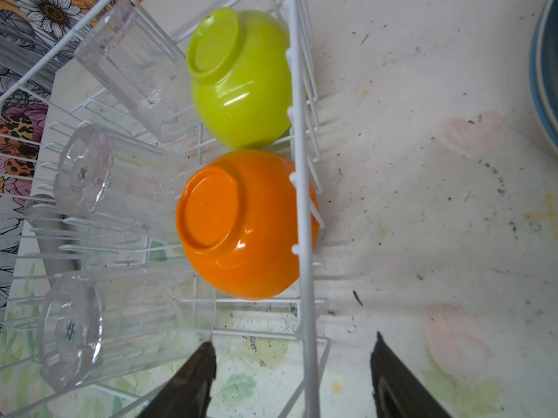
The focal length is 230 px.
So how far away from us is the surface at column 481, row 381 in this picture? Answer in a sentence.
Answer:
The depth of the surface at column 481, row 381 is 12.8 centimetres.
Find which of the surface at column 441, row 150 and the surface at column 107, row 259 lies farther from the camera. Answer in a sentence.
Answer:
Of the surface at column 441, row 150 and the surface at column 107, row 259, the one farther from the camera is the surface at column 107, row 259.
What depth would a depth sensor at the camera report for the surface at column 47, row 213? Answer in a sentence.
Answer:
Looking through the camera, the surface at column 47, row 213 is about 42.3 centimetres away.
